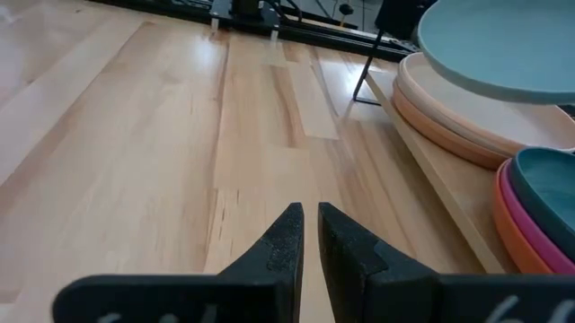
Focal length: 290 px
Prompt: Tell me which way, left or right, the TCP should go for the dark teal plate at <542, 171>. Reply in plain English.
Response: It's right for the dark teal plate at <542, 171>.

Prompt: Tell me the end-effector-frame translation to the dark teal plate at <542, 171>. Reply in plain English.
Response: The gripper should go 184 millimetres to the right, 28 millimetres down and 108 millimetres forward.

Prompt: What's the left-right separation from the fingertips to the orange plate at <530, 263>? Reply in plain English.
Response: 124 millimetres to the right, approximately.

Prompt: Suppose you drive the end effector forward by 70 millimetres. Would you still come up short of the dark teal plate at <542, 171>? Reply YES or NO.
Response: YES.

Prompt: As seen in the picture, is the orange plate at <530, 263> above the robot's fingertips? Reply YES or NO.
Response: NO.

